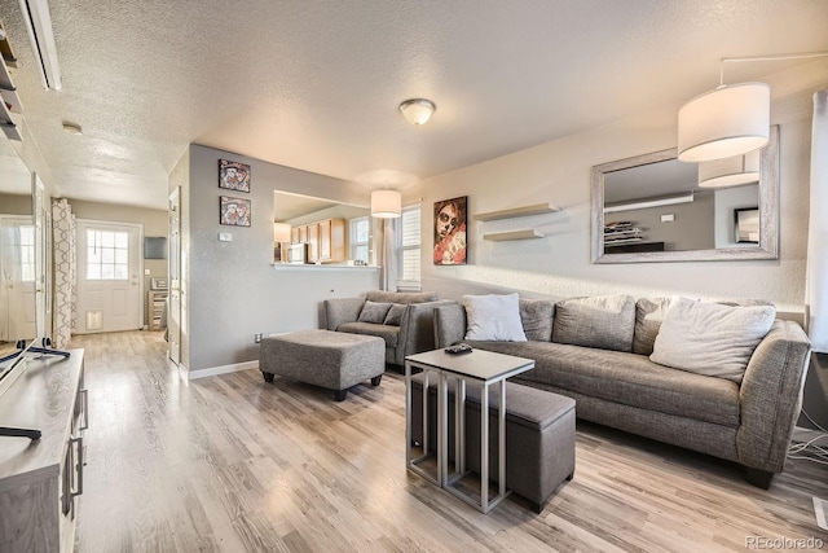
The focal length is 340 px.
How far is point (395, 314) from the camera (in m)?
4.090
